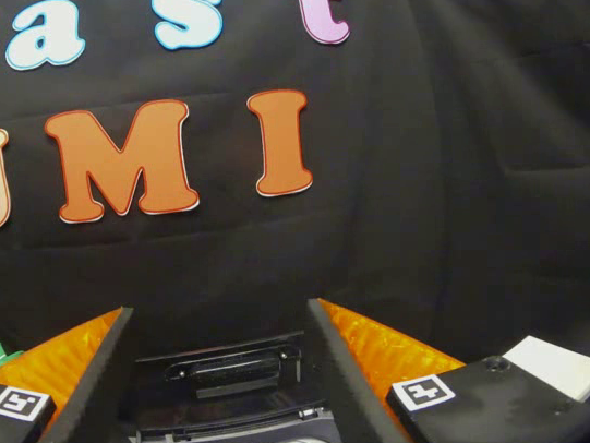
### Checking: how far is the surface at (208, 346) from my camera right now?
Around 100cm.

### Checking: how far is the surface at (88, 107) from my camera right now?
Around 77cm.

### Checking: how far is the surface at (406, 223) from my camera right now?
Around 108cm.

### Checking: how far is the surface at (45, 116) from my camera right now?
Around 73cm.

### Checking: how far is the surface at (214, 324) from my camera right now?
Around 99cm.

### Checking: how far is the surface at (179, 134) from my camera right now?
Around 86cm.

